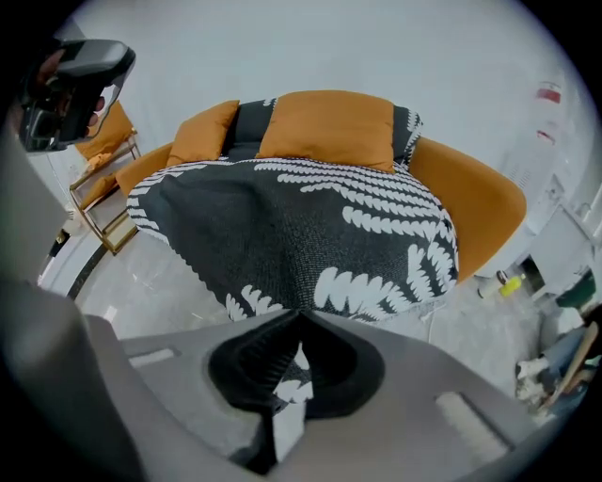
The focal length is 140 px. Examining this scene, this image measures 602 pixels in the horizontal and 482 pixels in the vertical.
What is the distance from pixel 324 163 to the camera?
46.0cm

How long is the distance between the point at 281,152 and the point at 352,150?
25.7cm

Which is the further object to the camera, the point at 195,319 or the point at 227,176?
the point at 195,319

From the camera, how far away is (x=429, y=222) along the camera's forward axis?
0.239 m

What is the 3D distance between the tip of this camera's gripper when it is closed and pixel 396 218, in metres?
0.252

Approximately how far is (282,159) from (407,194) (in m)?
0.422

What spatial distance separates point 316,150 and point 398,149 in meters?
0.410

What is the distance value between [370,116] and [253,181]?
49.1cm

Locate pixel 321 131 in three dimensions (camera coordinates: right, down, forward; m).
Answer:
(0.075, -0.390, 0.431)

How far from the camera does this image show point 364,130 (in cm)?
39.9

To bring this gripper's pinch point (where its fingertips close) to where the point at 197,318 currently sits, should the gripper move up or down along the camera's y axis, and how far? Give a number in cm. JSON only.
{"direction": "down", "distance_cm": 27.4}

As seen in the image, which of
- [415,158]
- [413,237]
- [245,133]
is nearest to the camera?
[413,237]

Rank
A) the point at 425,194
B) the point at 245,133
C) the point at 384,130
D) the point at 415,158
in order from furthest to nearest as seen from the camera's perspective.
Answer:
the point at 245,133 > the point at 415,158 > the point at 384,130 > the point at 425,194

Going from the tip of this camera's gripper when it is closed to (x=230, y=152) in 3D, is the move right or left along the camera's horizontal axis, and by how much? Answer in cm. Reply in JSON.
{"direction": "left", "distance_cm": 38.3}

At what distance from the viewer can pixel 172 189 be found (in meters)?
0.411

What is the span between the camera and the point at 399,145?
1.635 ft

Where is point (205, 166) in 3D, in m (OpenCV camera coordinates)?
(-0.435, -0.342, 0.539)

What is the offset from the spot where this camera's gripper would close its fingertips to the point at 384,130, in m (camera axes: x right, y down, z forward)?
(0.311, -0.451, 0.286)

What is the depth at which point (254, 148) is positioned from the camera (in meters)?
0.688

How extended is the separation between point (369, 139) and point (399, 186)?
0.706ft

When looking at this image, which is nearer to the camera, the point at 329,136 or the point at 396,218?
the point at 396,218

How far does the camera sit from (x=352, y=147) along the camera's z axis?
41.5cm

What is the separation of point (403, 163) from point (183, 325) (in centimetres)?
122.6

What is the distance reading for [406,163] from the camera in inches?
20.67

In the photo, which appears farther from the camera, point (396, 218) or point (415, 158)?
point (415, 158)

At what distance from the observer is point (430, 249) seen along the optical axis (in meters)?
0.213

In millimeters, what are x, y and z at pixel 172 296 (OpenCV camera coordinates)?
(-622, 271, 528)
